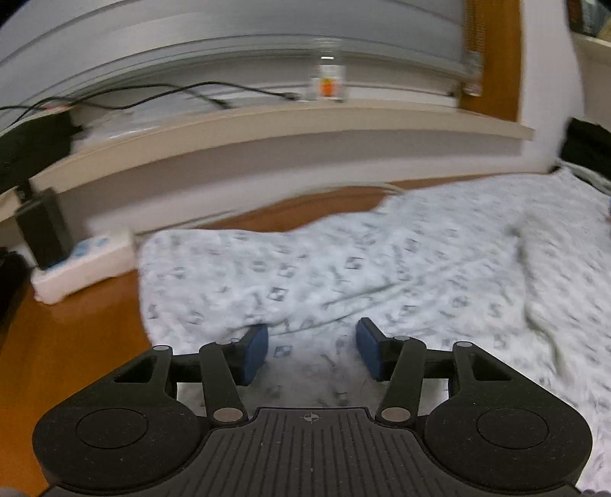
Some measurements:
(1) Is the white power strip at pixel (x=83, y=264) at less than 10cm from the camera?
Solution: no
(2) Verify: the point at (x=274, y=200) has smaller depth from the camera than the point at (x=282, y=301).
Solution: no
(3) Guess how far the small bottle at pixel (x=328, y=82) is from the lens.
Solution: ~30.0cm
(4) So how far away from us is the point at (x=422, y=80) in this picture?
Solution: ~42.0cm
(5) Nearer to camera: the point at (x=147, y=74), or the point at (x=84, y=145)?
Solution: the point at (x=84, y=145)
